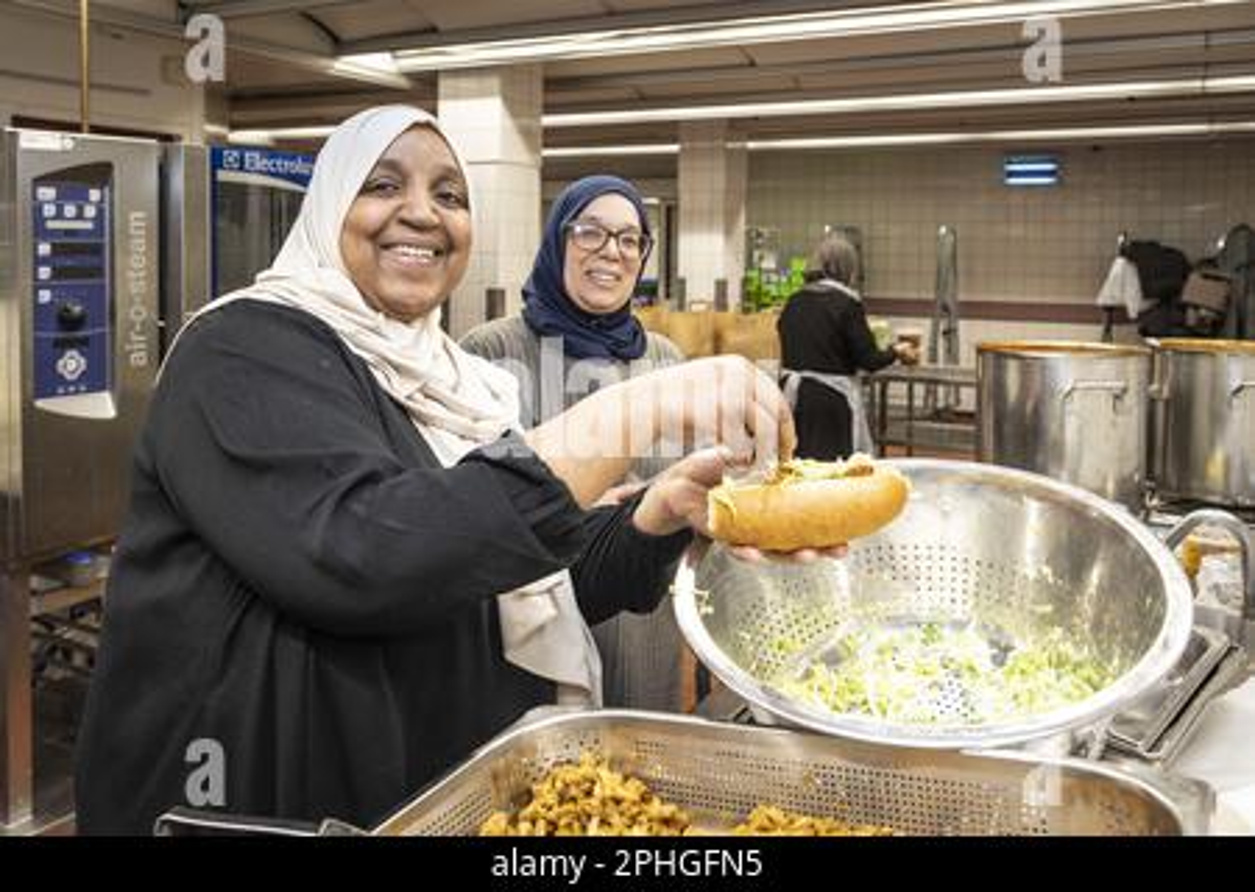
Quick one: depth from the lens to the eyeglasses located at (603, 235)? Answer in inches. 95.0 in.
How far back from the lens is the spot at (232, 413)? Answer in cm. 131.8 cm.
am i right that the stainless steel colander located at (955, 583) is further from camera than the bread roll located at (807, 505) Yes.
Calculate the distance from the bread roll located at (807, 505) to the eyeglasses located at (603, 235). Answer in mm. 1087 mm.
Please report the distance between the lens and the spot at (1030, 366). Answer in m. 2.342 m.
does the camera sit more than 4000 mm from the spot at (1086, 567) No.
